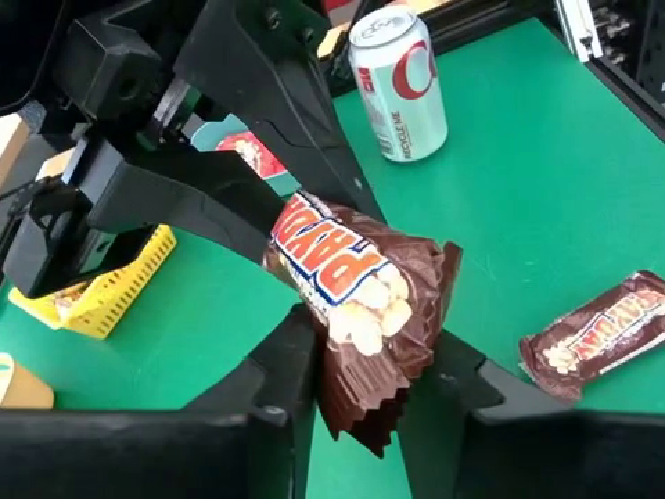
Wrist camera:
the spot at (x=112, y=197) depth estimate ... 132 millimeters
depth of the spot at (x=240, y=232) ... 136 millimeters
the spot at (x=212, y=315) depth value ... 399 millimeters
